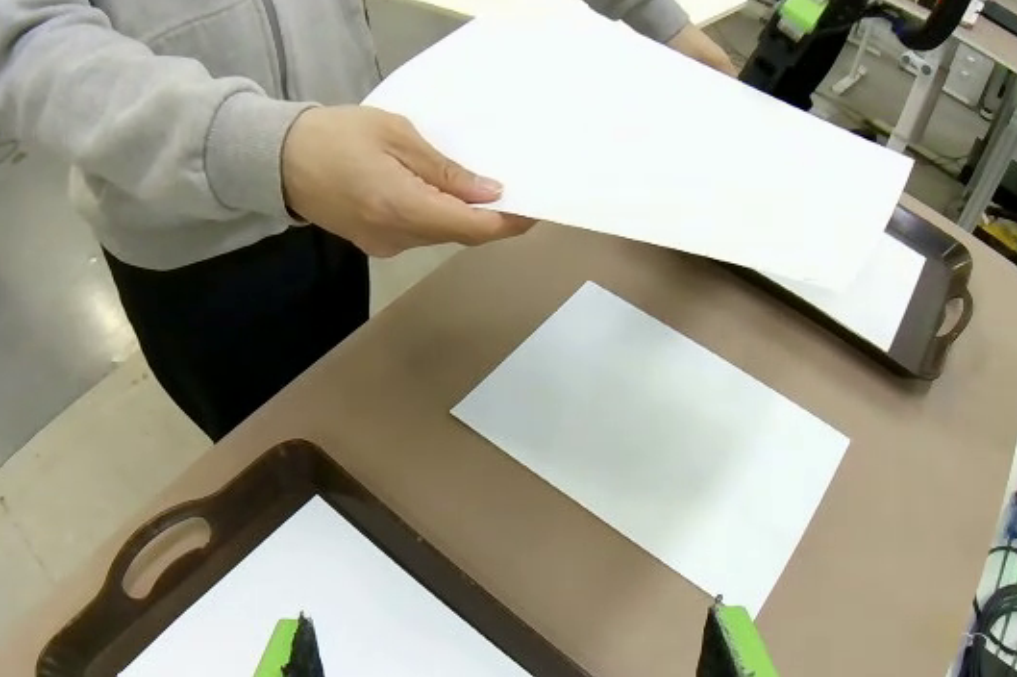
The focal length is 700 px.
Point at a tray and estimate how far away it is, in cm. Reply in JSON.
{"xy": [83, 662], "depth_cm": 43.5}
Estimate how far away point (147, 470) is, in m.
1.528
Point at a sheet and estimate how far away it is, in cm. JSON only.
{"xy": [691, 456], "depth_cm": 56.6}
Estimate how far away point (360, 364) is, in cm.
61.1
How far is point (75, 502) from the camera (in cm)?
146.9
